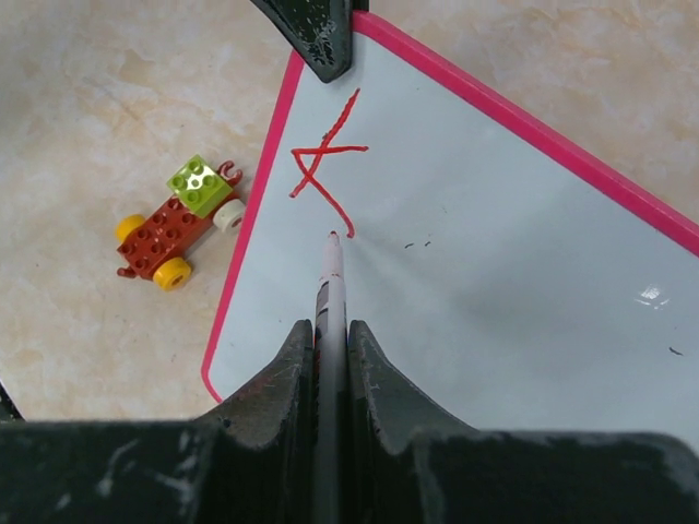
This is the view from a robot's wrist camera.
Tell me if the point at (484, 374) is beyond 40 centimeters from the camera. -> no
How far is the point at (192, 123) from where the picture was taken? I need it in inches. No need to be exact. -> 16 inches
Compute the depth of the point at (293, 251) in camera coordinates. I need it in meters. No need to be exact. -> 0.22 meters
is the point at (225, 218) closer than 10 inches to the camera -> no
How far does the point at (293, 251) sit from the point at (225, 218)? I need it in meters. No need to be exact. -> 0.15 meters
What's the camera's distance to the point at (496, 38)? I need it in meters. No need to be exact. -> 0.39 meters
